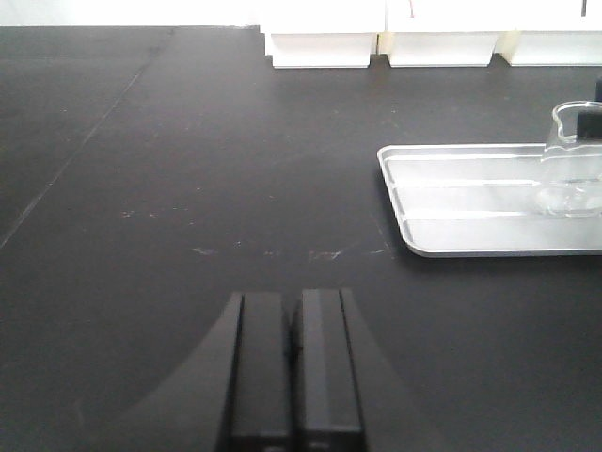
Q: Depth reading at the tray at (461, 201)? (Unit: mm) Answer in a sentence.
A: From the lens, the tray at (461, 201) is about 369 mm away.
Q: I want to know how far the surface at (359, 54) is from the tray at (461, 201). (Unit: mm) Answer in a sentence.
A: The tray at (461, 201) lies at a distance from the surface at (359, 54) of about 306 mm.
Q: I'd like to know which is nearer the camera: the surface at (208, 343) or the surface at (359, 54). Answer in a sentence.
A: Measured from the camera, the closer of the surface at (208, 343) and the surface at (359, 54) is the surface at (208, 343).
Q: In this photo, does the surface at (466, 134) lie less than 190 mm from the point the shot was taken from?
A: no
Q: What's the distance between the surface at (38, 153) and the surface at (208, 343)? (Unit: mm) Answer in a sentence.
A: A string stretched from the surface at (38, 153) to the surface at (208, 343) would measure 426 mm.
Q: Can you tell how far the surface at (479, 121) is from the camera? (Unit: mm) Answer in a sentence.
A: In this image, the depth of the surface at (479, 121) is roughly 486 mm.
